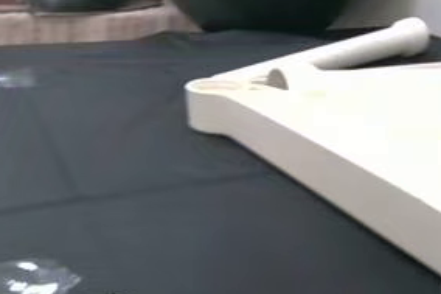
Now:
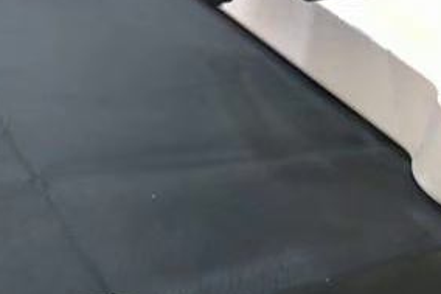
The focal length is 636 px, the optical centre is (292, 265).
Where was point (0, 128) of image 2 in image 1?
out of view
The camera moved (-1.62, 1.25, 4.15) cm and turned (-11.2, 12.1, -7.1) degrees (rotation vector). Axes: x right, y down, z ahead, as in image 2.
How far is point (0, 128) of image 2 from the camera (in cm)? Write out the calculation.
Match in image 1: out of view, so can't triangulate
Depth by eye ≈ 21.8 cm
